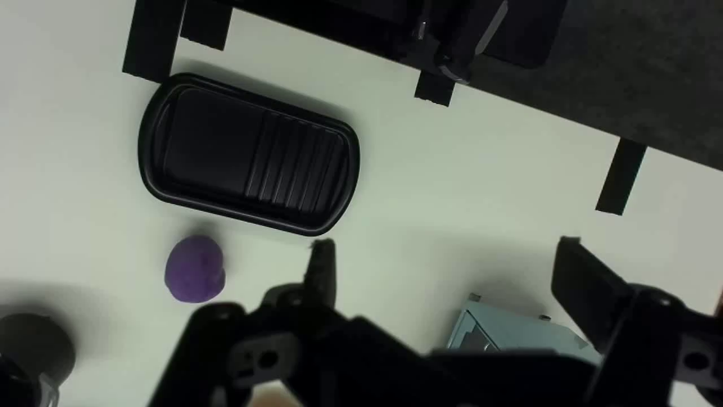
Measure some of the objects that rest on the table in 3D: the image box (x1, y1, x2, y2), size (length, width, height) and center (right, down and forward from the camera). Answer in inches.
- black tray: [138, 73, 359, 236], [9.8, 5.9, 1.2], [-5.2, -2.1, 20.0] in

